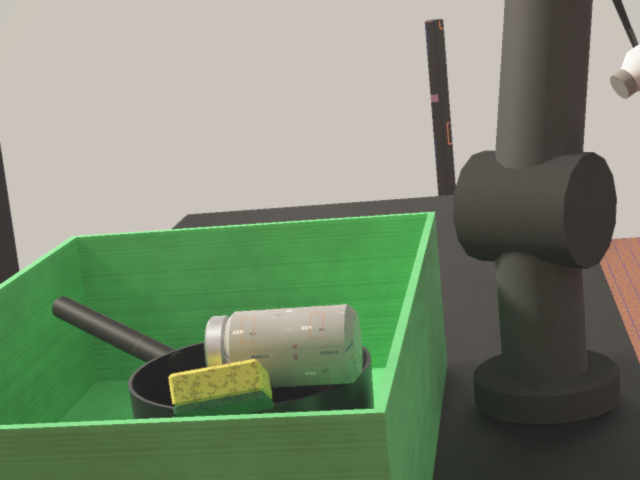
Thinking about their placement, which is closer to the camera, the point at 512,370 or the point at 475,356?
the point at 512,370

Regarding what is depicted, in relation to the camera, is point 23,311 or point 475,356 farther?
point 475,356

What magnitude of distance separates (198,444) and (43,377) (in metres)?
0.532

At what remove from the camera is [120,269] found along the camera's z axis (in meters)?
1.394

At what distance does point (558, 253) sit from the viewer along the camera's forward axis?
1.148 m

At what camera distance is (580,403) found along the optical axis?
3.844 feet

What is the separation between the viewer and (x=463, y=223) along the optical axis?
1.193 metres

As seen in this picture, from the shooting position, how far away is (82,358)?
4.555 feet

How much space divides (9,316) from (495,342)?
552 millimetres

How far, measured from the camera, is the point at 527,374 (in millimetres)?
1200

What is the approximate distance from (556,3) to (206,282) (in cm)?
48.4

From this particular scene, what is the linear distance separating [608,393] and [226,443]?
525mm

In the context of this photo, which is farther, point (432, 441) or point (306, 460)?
point (432, 441)

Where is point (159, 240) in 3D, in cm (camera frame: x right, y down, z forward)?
(-17.4, 0.1, 138.1)

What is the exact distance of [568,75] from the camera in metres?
1.162

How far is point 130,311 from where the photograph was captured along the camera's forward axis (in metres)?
1.404

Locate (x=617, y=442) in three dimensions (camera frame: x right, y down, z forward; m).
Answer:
(0.263, 0.179, 1.125)
